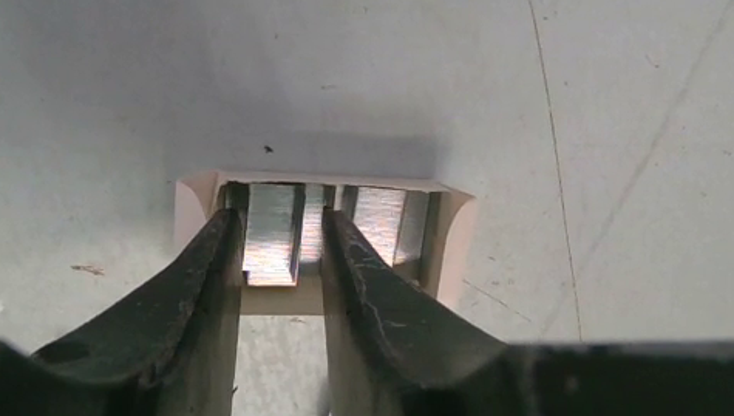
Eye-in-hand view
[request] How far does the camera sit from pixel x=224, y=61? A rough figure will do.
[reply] 15 cm
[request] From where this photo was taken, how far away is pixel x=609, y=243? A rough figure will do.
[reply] 19 cm
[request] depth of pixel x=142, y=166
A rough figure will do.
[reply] 15 cm
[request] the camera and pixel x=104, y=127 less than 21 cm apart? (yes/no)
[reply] yes
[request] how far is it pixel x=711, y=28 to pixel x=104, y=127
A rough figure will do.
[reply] 15 cm
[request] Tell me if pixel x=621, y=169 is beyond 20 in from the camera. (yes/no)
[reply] no
